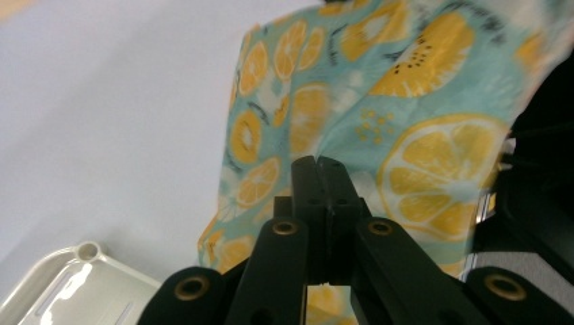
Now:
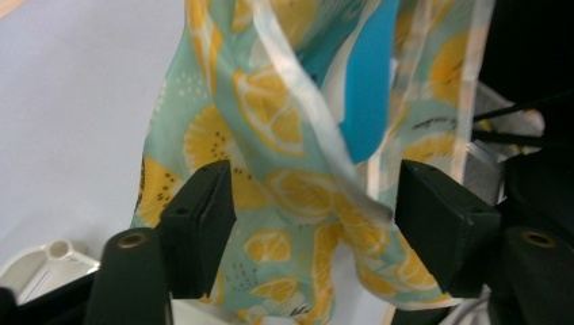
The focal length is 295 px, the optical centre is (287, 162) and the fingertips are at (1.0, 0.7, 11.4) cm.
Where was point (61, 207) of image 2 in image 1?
[82, 208]
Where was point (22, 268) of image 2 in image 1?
[43, 271]
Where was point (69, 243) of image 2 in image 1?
[97, 245]
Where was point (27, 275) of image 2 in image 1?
[47, 278]
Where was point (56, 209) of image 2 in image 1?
[76, 209]
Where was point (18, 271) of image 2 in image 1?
[39, 275]
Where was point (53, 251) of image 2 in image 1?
[80, 253]
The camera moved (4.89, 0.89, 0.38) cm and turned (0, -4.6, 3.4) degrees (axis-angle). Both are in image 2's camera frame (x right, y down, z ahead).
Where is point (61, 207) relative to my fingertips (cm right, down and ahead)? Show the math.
Match in image 1: (82, 208)
Lens distortion: small
Corrected for the turn = (82, 208) rotated by (0, 4.6, -3.4) degrees = (118, 217)
Disparity in x = 118 − 61 = 57 px
Pixels from centre = 118 − 287 = -169 px
Depth = (focal length × move right − pixels from centre × move ahead) ÷ disparity = (295 × 4.89 − (-169) × 0.38) ÷ 57 = (1442.55 − (-64.22)) ÷ 57 = 1506.77 ÷ 57 = 26.4 cm
Right of the camera ≈ -20.5 cm
Down from the camera ≈ 4.1 cm
Offset = (right, down, depth) − fingertips = (-20.5, 4.1, 26.4) − (1.0, 0.7, 11.4) = (-21.5, 3.4, 15.0) cm
Would the fingertips close on that exact spot? no
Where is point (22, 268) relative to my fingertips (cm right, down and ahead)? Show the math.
Match in image 1: (43, 271)
Lens distortion: small
Corrected for the turn = (43, 271) rotated by (0, 4.6, -3.4) degrees = (87, 277)
Disparity in x = 87 − 22 = 65 px
Pixels from centre = 87 − 287 = -200 px
Depth = (focal length × move right − pixels from centre × move ahead) ÷ disparity = (295 × 4.89 − (-200) × 0.38) ÷ 65 = (1442.55 − (-76)) ÷ 65 = 1518.55 ÷ 65 = 23.4 cm
Right of the camera ≈ -21.2 cm
Down from the camera ≈ 8.5 cm
Offset = (right, down, depth) − fingertips = (-21.2, 8.5, 23.4) − (1.0, 0.7, 11.4) = (-22.2, 7.8, 12.0) cm
Would the fingertips close on that exact spot? no
